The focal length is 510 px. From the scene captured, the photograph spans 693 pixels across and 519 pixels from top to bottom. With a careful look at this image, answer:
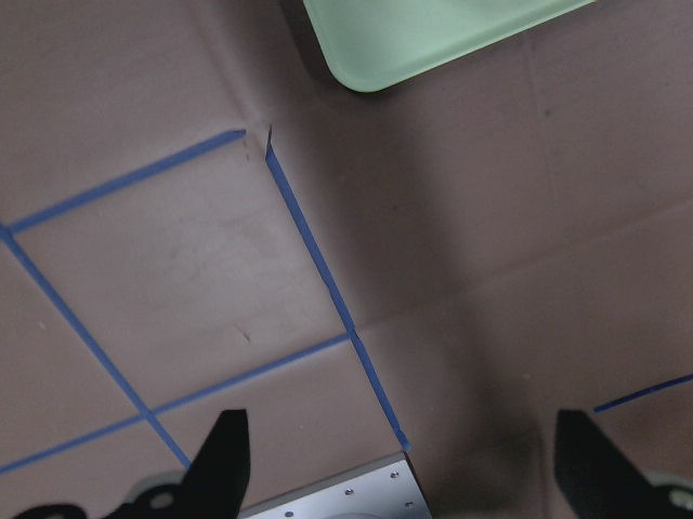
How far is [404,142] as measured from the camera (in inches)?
18.08

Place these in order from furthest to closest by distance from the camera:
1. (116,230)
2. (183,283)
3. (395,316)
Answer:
(395,316)
(183,283)
(116,230)

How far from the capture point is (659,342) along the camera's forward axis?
0.610 m

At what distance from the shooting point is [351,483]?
62.2cm

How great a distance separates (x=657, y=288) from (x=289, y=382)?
1.408 ft

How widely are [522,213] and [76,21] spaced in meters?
0.422

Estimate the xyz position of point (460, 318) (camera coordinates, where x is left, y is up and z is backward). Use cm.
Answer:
(-11.5, -6.5, -55.5)

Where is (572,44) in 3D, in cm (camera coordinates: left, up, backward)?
(-18.9, 18.8, -44.1)

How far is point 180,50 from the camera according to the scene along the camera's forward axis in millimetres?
401

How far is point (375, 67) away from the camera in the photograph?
42.7cm

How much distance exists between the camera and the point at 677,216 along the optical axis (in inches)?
21.09

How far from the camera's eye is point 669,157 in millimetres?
503

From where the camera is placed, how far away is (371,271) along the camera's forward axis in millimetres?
515

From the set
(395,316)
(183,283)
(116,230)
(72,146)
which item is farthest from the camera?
(395,316)

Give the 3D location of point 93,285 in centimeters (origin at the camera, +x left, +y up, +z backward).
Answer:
(24.9, -2.5, -48.0)

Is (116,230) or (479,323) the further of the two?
(479,323)

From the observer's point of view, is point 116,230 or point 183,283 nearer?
point 116,230

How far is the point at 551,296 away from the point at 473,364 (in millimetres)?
117

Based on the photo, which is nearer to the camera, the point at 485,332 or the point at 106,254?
the point at 106,254

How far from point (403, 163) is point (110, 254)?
0.283 meters

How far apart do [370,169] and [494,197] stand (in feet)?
0.418

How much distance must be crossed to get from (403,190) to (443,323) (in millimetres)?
163

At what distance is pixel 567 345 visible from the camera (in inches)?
23.35
